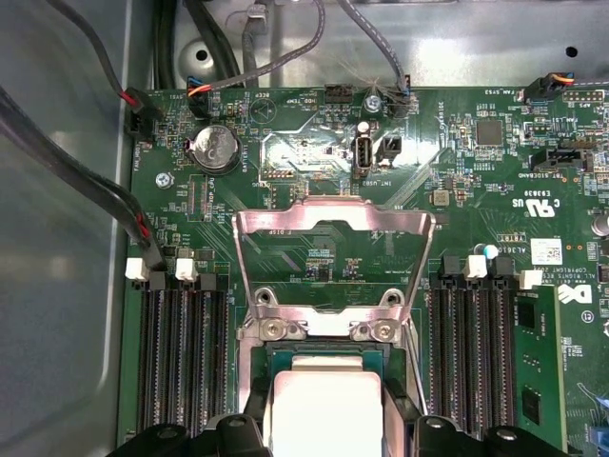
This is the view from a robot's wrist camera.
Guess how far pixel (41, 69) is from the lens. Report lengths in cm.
11.9 cm.

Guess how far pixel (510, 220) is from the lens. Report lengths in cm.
16.3 cm.

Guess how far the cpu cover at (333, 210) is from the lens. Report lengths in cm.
11.0 cm.

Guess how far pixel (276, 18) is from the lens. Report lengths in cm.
19.3 cm.

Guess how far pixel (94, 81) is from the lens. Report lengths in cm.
14.7 cm.

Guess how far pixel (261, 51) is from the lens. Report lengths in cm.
19.2 cm.

